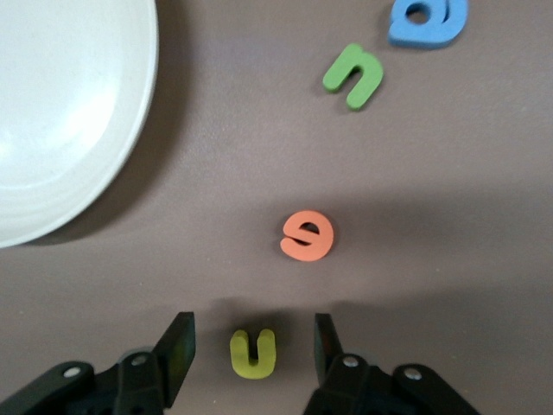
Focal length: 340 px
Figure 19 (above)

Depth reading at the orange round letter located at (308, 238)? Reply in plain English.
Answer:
The camera is separated from the orange round letter located at (308, 238) by 167 millimeters.
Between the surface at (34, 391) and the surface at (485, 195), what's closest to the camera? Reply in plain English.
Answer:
Of the surface at (485, 195) and the surface at (34, 391), the one nearer the lens is the surface at (34, 391).
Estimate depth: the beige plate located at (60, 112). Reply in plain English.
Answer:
The distance from the camera to the beige plate located at (60, 112) is 178 millimeters.
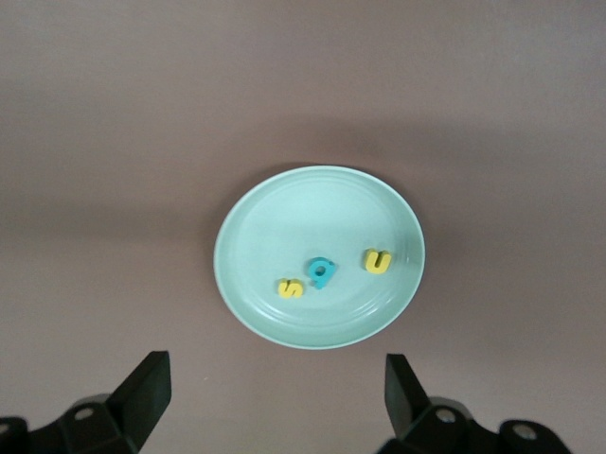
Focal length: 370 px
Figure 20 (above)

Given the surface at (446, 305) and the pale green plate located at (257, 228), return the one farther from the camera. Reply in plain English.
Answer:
Given the surface at (446, 305) and the pale green plate located at (257, 228), the farther one from the lens is the surface at (446, 305).
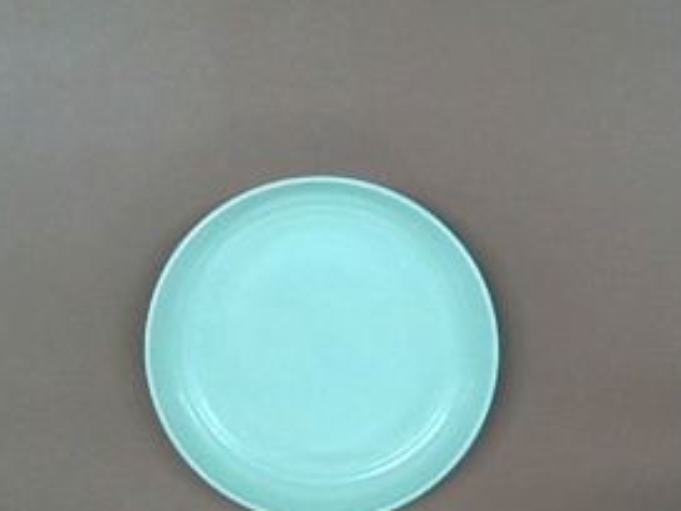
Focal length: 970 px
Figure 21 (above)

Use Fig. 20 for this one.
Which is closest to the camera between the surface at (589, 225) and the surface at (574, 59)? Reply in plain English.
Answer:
Depth-wise, of the surface at (589, 225) and the surface at (574, 59), the nearer is the surface at (574, 59).
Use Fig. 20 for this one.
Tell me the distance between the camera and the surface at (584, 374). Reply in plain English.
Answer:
From where the picture was taken, the surface at (584, 374) is about 446 millimeters away.
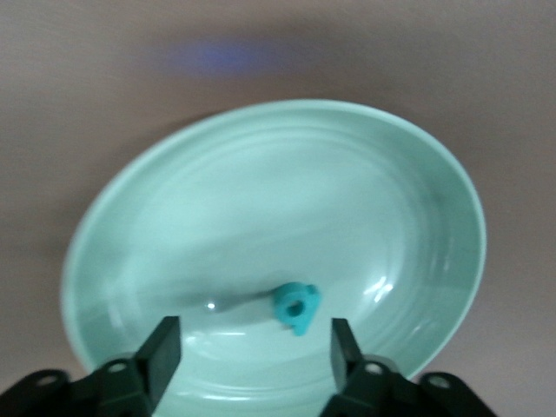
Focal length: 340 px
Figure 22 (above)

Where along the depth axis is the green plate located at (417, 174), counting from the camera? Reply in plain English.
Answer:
Seen from the camera, the green plate located at (417, 174) lies at a depth of 152 millimeters.
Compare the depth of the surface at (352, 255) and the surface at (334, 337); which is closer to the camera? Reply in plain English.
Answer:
Comparing the surface at (352, 255) with the surface at (334, 337), the nearer to the camera is the surface at (334, 337).
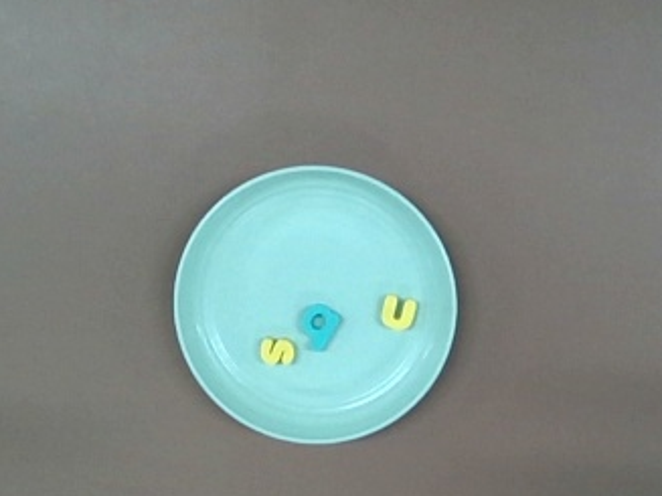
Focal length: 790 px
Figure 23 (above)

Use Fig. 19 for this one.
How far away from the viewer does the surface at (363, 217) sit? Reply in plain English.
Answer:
The camera sees the surface at (363, 217) at a depth of 172 millimeters.
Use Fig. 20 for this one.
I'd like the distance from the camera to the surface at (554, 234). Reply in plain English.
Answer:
In camera coordinates, the surface at (554, 234) has a depth of 368 millimeters.
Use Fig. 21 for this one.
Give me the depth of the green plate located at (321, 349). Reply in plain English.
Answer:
The range from the camera to the green plate located at (321, 349) is 562 millimeters.
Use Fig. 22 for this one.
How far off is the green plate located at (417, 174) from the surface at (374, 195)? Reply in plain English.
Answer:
The surface at (374, 195) and the green plate located at (417, 174) are 22 millimeters apart.
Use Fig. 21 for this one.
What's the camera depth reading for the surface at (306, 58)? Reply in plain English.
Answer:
In camera coordinates, the surface at (306, 58) has a depth of 554 millimeters.
